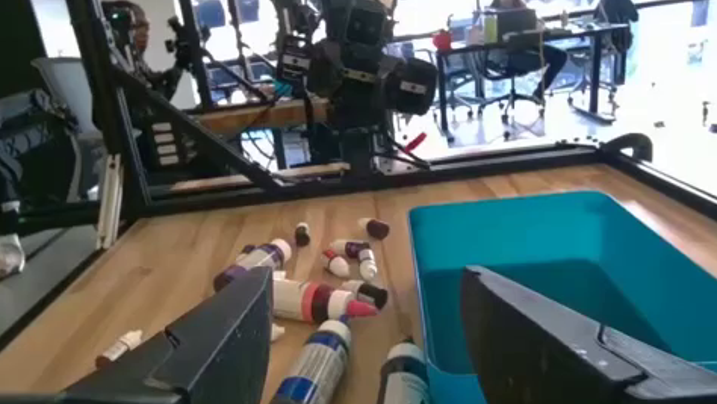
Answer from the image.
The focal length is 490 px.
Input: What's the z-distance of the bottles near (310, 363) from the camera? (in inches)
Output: 13.1 in
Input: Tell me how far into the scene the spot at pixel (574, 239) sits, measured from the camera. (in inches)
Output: 18.8 in
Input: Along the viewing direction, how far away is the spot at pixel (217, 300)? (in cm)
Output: 8.5 cm
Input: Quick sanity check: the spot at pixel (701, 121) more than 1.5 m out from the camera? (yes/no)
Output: Yes
